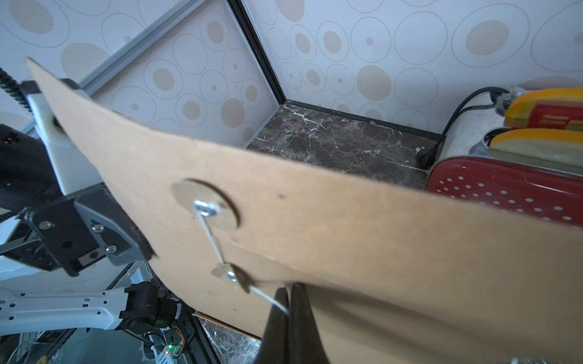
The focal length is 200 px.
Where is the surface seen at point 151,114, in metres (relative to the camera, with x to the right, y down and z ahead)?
(-0.429, -0.191, 0.627)

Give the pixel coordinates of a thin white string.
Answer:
(271, 299)

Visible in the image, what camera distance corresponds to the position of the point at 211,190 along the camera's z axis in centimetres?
6.4

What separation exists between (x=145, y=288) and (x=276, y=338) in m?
0.57

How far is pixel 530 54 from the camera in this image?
0.34 meters

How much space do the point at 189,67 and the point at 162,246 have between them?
69.2cm

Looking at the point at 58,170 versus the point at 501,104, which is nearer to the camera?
the point at 58,170

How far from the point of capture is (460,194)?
322mm

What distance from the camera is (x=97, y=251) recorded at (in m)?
0.19

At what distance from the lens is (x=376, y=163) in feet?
1.83

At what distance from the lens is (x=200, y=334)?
0.50 m

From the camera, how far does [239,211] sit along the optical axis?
67 millimetres

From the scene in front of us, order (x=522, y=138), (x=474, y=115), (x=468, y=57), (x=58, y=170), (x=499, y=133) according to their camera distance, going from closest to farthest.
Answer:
1. (x=58, y=170)
2. (x=522, y=138)
3. (x=499, y=133)
4. (x=474, y=115)
5. (x=468, y=57)

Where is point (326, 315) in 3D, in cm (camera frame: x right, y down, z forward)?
(1.7, 6.0, 9.8)

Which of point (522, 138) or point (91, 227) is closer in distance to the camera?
point (91, 227)

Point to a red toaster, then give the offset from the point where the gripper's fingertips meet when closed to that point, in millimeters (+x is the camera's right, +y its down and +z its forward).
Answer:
[504, 189], offset (283, -40, 174)

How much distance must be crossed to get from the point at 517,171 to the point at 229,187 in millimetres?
359

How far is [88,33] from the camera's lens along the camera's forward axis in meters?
0.48

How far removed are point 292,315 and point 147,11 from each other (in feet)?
2.50

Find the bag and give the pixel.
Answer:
(347, 236)
